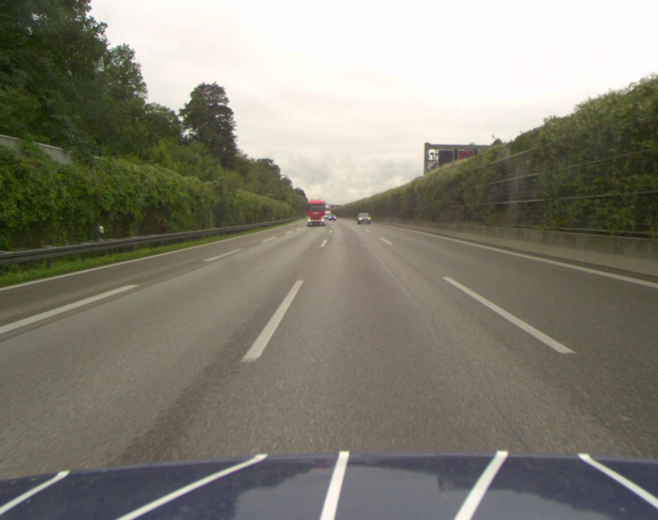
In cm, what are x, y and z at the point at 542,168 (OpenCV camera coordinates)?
(792, -341, 1674)

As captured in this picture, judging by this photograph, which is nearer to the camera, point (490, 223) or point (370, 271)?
point (370, 271)

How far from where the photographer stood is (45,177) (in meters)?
16.0

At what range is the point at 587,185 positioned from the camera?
13826 millimetres

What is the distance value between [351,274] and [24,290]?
8223mm

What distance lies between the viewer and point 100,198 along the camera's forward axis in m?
20.1

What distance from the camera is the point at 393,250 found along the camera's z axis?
20.4 m

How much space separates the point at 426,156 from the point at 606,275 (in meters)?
35.0

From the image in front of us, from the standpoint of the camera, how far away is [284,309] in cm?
852

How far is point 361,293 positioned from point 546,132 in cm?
1149

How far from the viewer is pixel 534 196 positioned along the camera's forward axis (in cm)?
1816

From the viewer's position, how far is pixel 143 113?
64.6 m

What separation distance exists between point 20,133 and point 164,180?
35.9 ft

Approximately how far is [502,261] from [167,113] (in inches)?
2372

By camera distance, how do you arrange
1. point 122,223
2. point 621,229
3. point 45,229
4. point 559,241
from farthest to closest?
point 122,223, point 45,229, point 559,241, point 621,229

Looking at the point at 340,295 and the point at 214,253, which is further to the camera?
the point at 214,253

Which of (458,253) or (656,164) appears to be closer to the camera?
(656,164)

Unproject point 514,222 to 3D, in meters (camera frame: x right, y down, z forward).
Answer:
(7.78, -1.62, 19.13)

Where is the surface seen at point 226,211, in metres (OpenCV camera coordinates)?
(-9.04, -4.43, 42.04)

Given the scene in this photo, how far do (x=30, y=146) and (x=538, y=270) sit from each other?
17.2 meters

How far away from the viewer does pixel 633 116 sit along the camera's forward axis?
10882 mm

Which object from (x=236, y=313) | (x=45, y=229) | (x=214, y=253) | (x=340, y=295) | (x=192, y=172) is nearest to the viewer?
(x=236, y=313)

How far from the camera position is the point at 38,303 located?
33.1 feet
